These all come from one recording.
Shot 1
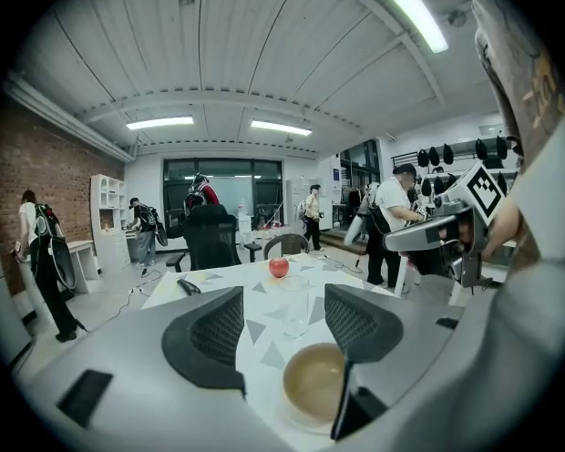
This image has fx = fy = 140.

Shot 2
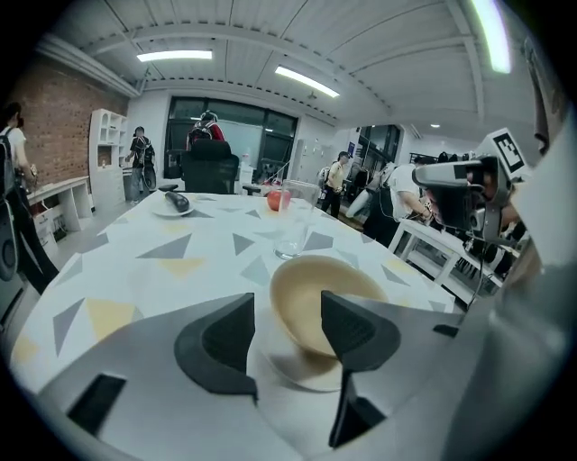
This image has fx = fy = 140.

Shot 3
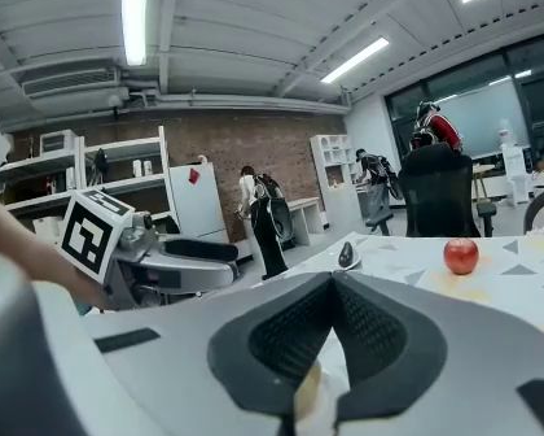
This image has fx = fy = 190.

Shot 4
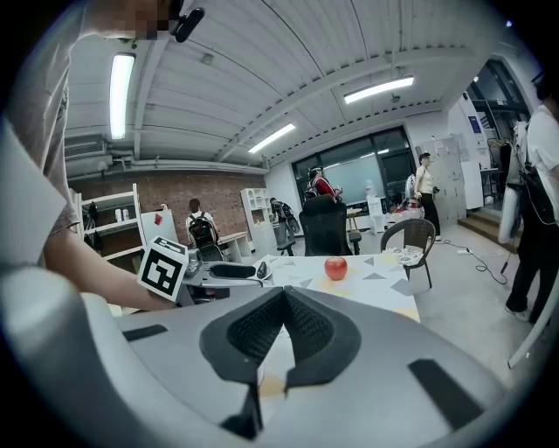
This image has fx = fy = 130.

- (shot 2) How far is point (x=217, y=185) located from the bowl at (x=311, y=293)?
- 1.22 m
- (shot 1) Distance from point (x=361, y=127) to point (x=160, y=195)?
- 5.37 m
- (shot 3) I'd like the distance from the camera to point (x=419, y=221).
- 1.05 m
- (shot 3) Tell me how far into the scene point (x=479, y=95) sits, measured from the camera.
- 1.65 m
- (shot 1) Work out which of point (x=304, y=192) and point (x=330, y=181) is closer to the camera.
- point (x=304, y=192)
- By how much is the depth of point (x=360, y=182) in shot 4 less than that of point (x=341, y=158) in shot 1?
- 1.92 m
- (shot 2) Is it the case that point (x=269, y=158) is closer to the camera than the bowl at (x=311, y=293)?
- no
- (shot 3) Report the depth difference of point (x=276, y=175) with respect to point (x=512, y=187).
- 2.14 m
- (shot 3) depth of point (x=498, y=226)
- 1.29 m
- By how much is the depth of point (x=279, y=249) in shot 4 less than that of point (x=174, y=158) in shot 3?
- 1.79 m
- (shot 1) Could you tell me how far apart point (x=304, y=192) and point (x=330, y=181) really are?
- 1.66 m
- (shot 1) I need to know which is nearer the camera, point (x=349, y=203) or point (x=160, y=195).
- point (x=160, y=195)
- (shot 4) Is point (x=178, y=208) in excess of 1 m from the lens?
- yes
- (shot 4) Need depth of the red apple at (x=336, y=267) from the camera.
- 0.40 m
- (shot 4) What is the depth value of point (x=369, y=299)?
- 0.28 m
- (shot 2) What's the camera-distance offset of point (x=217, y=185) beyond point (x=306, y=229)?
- 0.86 m
